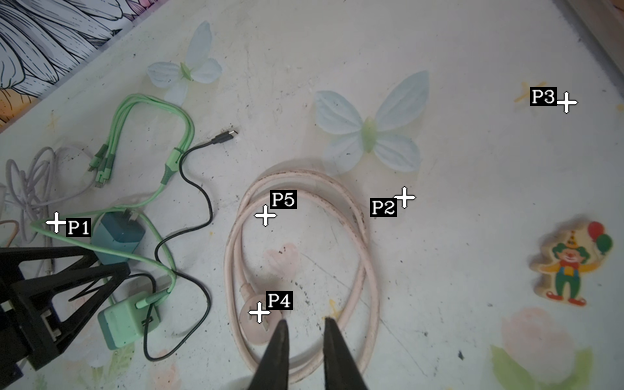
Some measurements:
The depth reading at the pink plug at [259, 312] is nineteen centimetres.
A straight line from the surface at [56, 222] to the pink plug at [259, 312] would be thirty-four centimetres long.
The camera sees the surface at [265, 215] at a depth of twenty-two centimetres.
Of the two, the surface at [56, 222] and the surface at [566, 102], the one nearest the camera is the surface at [566, 102].
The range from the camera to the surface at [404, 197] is nineteen centimetres.
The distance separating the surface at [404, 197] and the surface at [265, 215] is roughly thirteen centimetres.
